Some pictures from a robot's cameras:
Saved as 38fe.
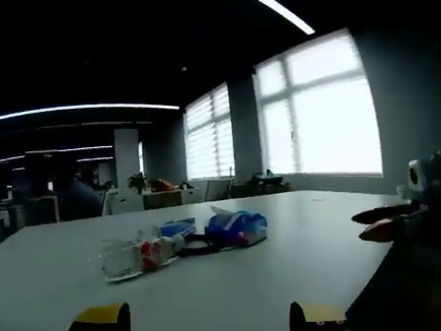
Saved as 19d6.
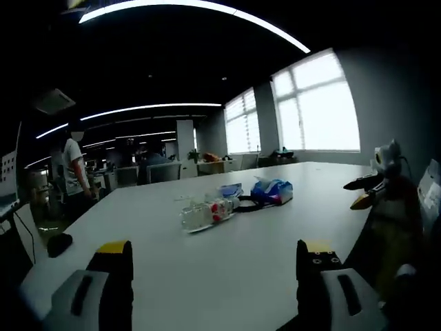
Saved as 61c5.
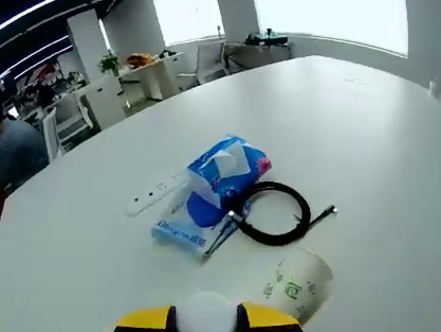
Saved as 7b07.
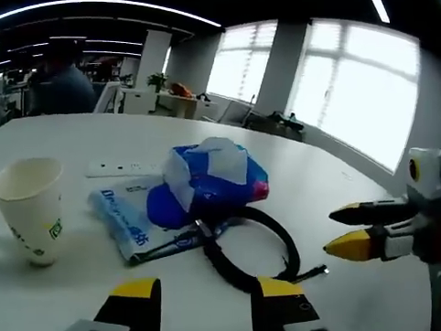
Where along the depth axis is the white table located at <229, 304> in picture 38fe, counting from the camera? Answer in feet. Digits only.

0.7

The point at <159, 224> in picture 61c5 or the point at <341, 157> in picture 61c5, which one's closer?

point at <159, 224> in picture 61c5

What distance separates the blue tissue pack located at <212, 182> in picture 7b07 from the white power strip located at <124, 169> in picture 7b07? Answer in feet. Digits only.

0.6

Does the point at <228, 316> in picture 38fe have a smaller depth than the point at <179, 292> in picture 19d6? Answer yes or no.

No

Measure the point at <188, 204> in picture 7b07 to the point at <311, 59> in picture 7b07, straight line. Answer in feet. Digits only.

9.6

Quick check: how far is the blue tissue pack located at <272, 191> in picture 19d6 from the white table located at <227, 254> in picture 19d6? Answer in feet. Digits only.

1.0

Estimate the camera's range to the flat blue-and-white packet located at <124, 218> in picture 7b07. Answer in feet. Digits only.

0.6

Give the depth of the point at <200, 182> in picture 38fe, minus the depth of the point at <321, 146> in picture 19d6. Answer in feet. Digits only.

7.9

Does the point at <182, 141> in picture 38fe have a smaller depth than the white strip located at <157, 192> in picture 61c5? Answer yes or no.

No

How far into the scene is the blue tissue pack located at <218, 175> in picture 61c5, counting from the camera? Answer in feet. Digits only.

1.2

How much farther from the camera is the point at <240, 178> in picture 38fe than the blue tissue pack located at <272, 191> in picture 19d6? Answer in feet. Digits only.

10.0

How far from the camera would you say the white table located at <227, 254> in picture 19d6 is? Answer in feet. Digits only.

0.8

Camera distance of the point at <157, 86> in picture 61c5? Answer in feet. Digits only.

11.2

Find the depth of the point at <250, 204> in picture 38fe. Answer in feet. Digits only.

3.9

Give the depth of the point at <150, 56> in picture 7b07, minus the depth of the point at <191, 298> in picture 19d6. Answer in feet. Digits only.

14.9

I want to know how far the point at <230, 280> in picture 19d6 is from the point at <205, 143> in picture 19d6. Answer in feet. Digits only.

21.3

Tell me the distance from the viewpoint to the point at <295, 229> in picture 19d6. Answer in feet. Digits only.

0.9

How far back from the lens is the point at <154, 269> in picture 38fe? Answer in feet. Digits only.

1.1

